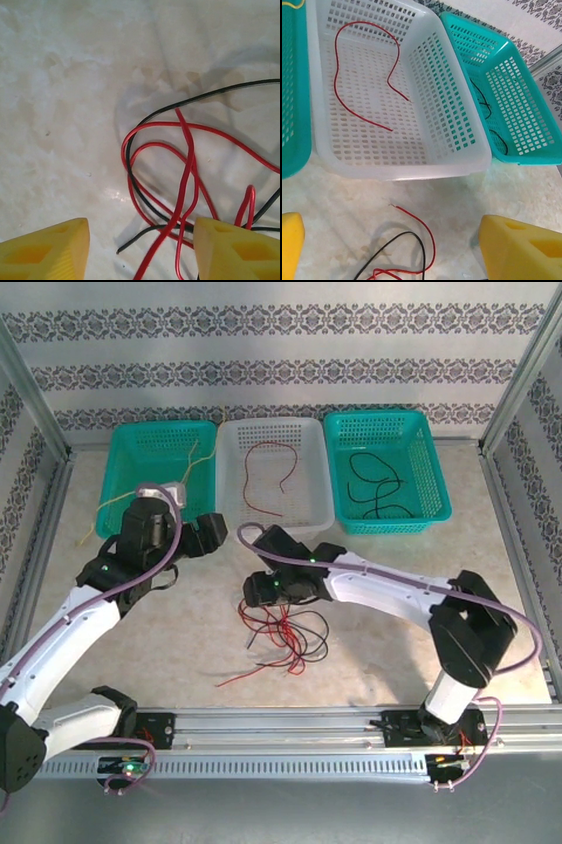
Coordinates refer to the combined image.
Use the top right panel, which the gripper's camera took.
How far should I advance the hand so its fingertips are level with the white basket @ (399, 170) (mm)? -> Around 151 mm
